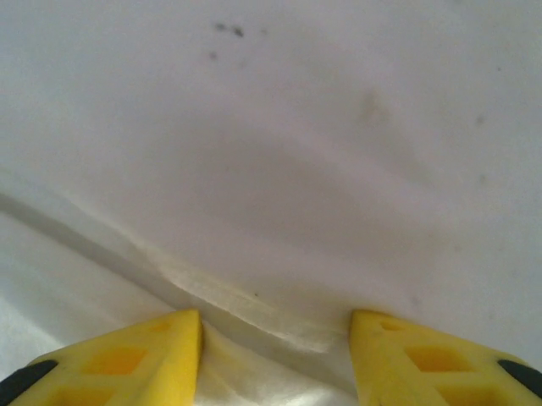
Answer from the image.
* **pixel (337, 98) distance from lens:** 82mm.
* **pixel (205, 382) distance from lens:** 99mm.
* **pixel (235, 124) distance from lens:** 83mm.
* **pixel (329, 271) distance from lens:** 92mm.
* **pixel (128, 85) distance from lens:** 80mm.
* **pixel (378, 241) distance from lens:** 91mm.
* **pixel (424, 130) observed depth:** 85mm.
